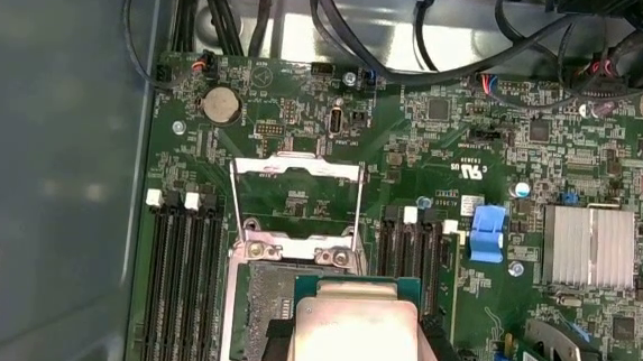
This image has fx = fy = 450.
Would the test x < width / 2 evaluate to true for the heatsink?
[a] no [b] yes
[a]
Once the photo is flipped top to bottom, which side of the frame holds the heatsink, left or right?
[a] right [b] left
[a]
